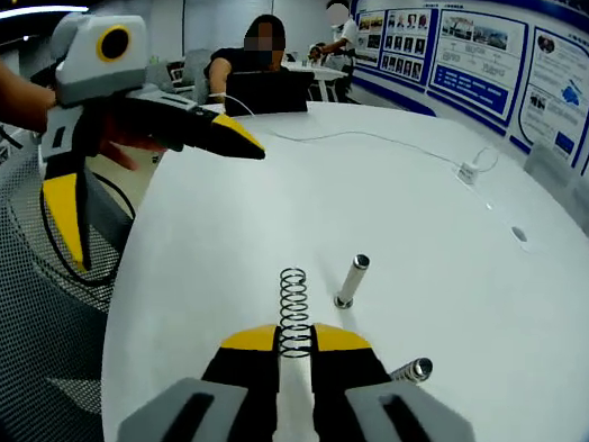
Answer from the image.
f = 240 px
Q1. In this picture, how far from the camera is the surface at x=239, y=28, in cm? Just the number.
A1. 319.0

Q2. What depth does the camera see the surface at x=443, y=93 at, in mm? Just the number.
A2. 1984

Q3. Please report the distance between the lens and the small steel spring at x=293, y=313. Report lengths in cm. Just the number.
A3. 18.4

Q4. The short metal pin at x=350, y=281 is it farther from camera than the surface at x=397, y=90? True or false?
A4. False.

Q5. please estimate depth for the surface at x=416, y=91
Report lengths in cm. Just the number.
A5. 240.7

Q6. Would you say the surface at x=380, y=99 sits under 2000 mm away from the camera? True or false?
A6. False.

